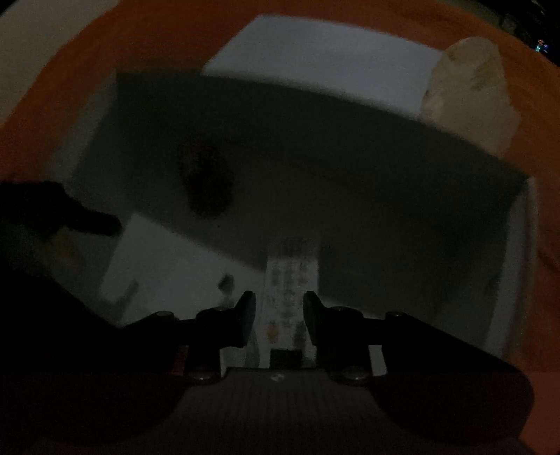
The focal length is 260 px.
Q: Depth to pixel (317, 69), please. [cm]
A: 30.7 centimetres
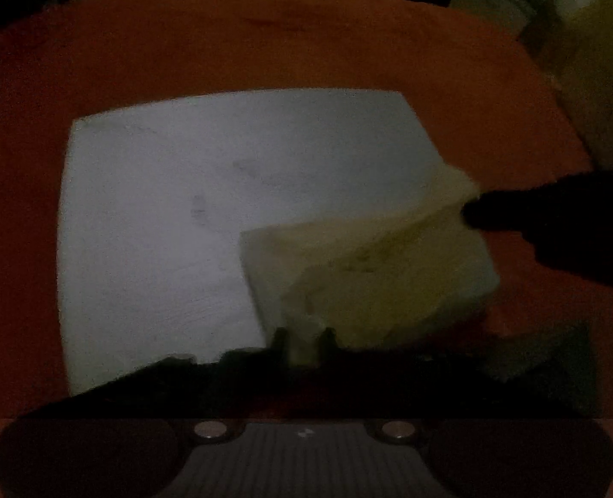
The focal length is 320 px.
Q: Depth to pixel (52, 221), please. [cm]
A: 23.7 centimetres
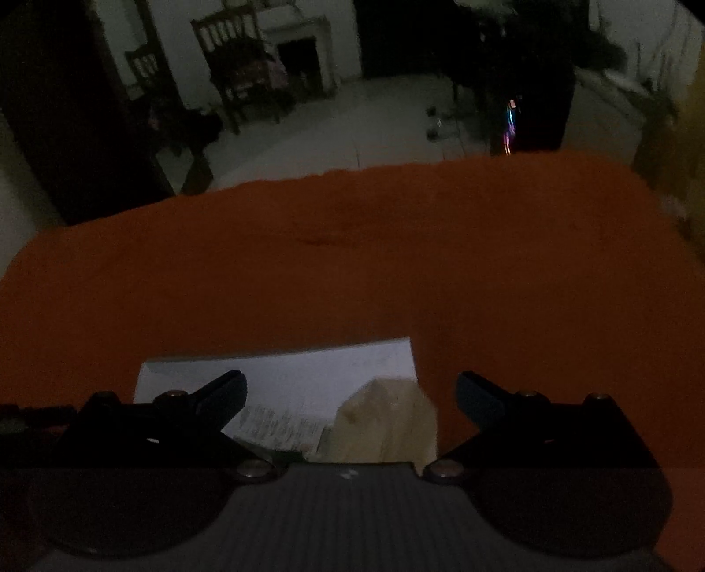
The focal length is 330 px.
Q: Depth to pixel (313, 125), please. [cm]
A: 192.1 centimetres
